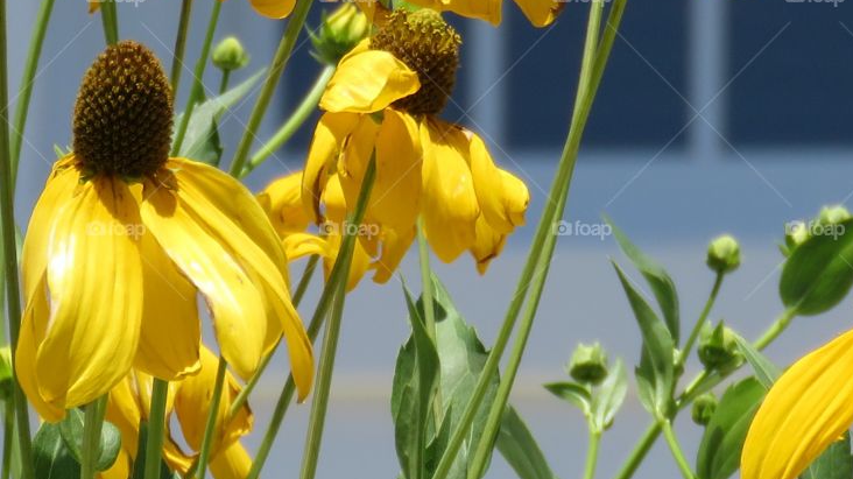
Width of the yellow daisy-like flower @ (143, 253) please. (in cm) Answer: 6.6 centimetres
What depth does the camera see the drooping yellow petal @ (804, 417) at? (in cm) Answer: 59.9 centimetres
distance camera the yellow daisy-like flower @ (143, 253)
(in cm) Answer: 56.0 centimetres
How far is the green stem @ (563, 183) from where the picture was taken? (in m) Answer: 0.588 metres
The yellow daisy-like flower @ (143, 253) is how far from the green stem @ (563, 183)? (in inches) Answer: 3.5 inches
